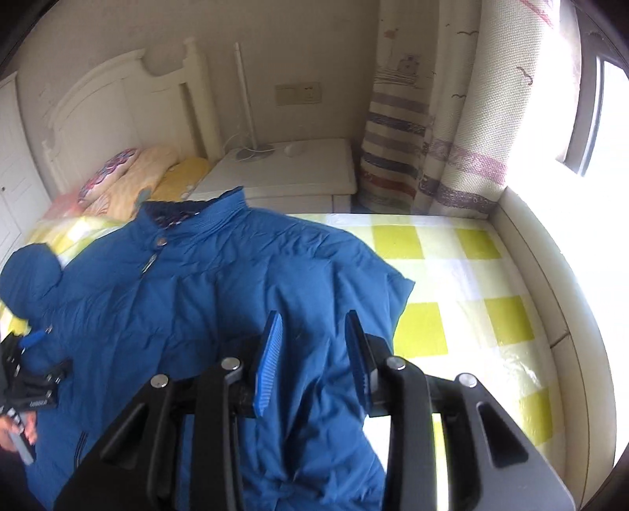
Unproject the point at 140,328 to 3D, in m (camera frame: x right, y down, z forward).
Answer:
(-0.153, 0.061, 0.169)

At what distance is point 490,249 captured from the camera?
0.839ft

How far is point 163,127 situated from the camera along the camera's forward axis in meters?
0.82

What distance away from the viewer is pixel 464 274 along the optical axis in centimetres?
23.4

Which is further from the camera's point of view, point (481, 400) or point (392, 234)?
point (392, 234)

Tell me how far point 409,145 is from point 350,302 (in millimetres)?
565

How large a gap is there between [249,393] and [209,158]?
108.9 cm

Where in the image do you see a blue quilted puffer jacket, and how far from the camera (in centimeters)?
(220, 283), 19.5 centimeters

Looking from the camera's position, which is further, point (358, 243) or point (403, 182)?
point (403, 182)

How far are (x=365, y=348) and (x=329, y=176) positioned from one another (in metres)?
0.66

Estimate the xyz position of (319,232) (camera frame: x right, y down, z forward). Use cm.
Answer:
(0.6, -2.8, 25.4)

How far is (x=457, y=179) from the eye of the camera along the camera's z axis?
0.26m

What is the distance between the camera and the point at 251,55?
0.65 metres

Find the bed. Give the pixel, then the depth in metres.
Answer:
(452, 275), 0.235 metres

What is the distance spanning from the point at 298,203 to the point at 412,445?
68.0 centimetres

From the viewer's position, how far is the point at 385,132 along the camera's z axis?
1.887ft

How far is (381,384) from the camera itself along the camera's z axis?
68 millimetres

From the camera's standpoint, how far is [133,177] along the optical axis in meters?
0.73

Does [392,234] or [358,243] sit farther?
[392,234]
